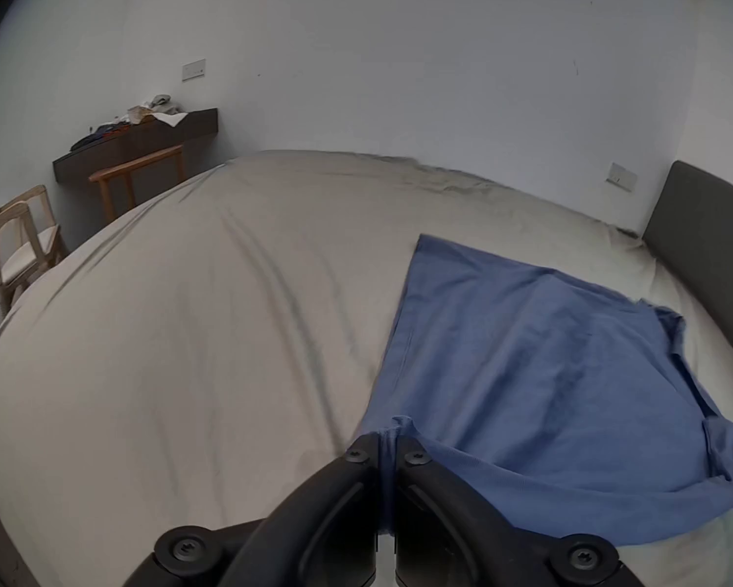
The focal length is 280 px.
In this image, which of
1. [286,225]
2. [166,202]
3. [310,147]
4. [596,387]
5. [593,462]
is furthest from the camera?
[310,147]

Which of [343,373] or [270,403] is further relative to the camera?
[343,373]

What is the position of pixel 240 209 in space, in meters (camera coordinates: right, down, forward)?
(-0.292, -0.194, 0.590)

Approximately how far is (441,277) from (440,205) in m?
0.393

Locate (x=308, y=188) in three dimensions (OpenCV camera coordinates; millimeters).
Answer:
(-164, -290, 732)

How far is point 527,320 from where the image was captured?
0.305 meters

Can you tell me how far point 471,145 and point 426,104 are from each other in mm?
259

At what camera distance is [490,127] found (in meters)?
0.969

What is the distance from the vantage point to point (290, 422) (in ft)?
0.736

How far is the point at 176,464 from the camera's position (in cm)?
17.5

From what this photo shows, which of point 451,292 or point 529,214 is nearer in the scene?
point 451,292

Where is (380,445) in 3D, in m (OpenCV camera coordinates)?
(0.004, 0.055, 0.092)

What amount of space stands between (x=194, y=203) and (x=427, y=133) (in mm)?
939

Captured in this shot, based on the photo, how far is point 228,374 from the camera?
0.844 ft

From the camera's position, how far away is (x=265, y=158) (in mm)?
1070

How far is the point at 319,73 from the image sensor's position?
0.986 metres

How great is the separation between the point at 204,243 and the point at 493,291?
495mm

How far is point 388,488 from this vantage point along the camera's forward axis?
0.258ft

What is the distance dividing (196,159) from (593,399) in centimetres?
189.8

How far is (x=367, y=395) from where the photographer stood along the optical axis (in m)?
0.253

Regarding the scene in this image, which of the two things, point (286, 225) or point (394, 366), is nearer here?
point (394, 366)

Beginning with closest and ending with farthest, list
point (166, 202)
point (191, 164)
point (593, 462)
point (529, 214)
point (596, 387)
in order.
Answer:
point (593, 462) → point (596, 387) → point (166, 202) → point (529, 214) → point (191, 164)

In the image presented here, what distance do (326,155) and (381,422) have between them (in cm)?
116.4
